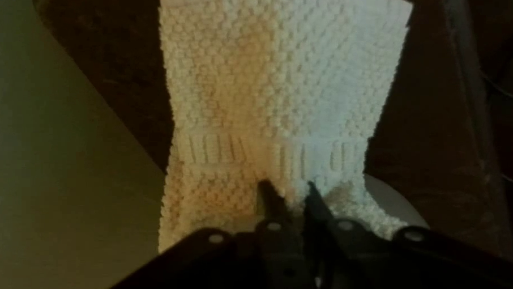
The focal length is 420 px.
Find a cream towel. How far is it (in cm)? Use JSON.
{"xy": [283, 35], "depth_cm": 14.5}
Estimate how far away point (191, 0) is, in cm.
15.2
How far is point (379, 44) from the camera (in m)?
0.155
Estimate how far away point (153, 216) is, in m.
0.590
